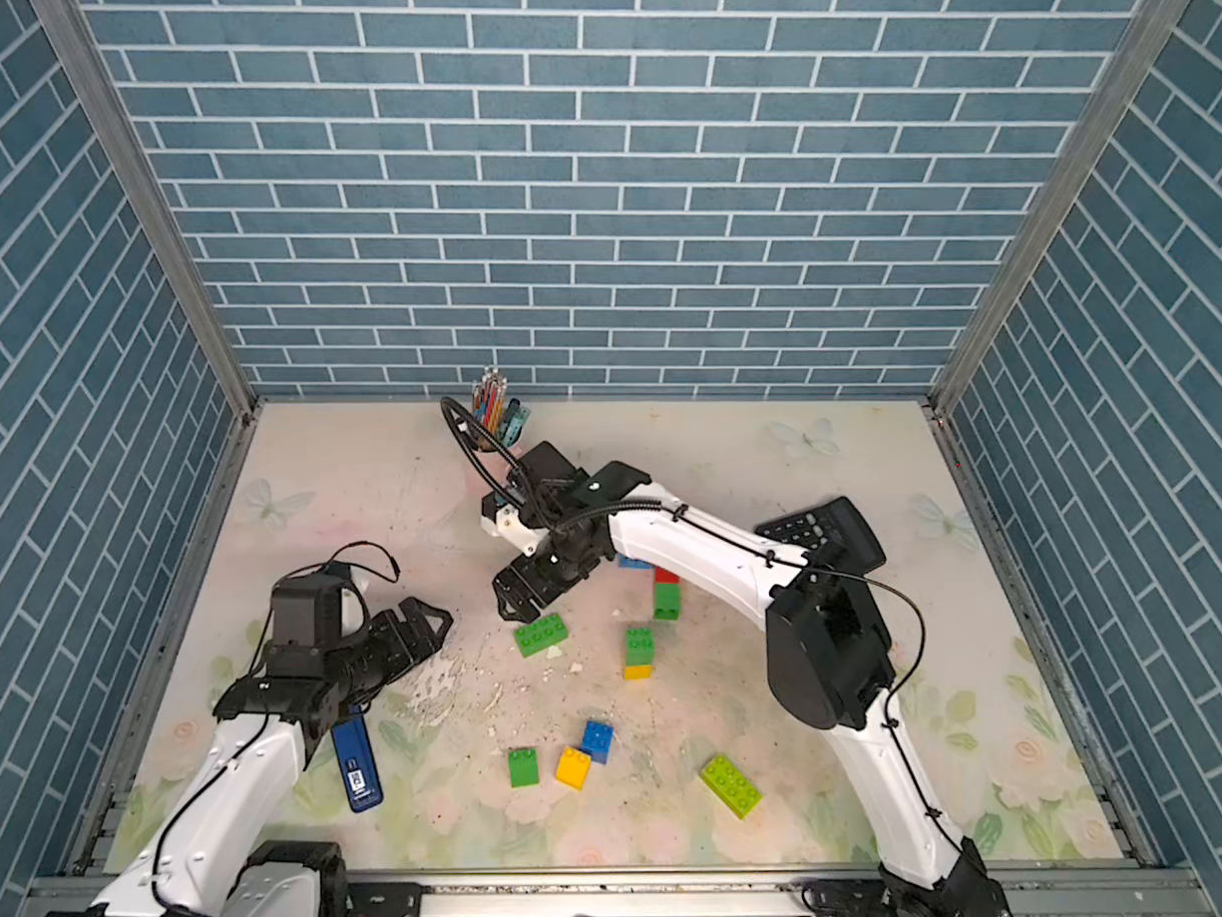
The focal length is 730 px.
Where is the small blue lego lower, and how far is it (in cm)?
(598, 737), 83.9 cm
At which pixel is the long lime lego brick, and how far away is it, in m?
(725, 777), 0.836 m
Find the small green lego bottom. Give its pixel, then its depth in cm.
(524, 761), 83.8 cm
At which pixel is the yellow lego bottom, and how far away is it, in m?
(573, 767), 0.837 m
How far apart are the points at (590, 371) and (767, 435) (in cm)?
31.0
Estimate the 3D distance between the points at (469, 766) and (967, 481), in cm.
90.0
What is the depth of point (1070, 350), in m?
0.97
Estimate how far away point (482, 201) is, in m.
0.99
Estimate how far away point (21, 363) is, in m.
0.76
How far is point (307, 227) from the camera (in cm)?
102.0
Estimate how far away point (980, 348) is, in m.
1.18
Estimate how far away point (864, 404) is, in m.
1.28
